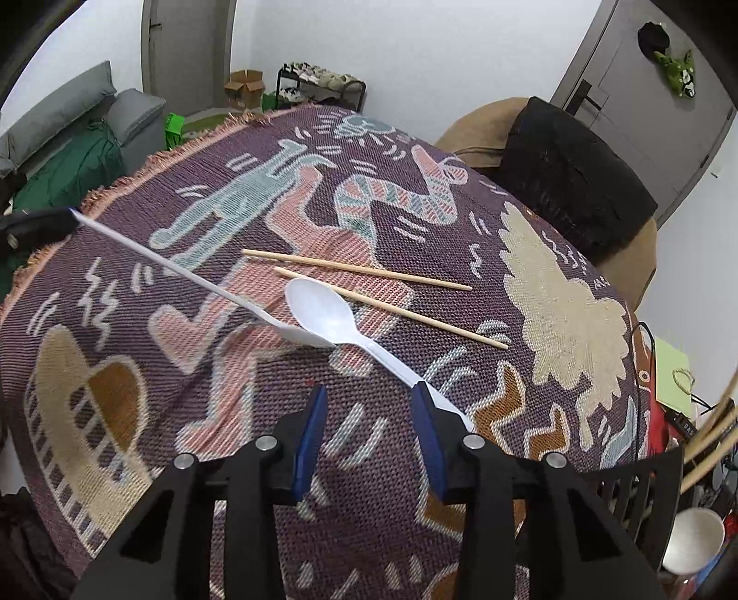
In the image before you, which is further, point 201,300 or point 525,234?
point 525,234

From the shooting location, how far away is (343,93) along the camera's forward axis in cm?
130.1

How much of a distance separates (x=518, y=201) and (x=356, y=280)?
324 mm

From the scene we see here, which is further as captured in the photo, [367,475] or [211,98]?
[211,98]

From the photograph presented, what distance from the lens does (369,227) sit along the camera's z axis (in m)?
0.249

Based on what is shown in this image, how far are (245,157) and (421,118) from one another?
5.053ft

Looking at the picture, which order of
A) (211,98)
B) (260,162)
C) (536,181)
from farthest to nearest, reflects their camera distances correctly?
(211,98)
(536,181)
(260,162)

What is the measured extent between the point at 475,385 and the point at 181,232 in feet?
0.894

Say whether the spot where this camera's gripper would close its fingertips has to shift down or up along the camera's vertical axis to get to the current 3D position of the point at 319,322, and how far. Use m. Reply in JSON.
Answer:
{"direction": "up", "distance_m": 0.033}

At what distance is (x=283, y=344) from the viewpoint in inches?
6.99

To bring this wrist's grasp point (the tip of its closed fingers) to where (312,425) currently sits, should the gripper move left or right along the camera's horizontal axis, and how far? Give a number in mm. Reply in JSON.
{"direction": "left", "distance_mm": 22}

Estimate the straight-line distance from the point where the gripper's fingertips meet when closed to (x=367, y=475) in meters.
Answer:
0.060

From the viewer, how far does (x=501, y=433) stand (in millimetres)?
179

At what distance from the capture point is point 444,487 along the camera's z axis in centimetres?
6.6

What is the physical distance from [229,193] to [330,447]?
0.800 ft

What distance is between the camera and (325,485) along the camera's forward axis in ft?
0.461

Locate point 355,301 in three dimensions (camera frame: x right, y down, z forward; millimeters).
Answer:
(-10, -11, 206)

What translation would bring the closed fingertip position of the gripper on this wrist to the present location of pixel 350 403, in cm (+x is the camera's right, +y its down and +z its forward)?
(-1.2, 1.7, 4.0)

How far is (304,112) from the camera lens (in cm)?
36.6

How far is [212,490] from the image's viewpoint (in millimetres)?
63

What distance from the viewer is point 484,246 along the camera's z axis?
278 millimetres

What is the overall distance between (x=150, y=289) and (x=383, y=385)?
7.46 inches

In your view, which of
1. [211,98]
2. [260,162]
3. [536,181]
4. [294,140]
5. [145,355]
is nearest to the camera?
[145,355]

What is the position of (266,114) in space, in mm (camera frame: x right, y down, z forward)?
(-158, -314, 337)

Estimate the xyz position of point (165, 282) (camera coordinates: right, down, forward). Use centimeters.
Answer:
(-15.7, -2.6, 17.7)

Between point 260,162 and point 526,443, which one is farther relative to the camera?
point 260,162

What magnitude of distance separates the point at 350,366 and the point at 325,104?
1888 mm
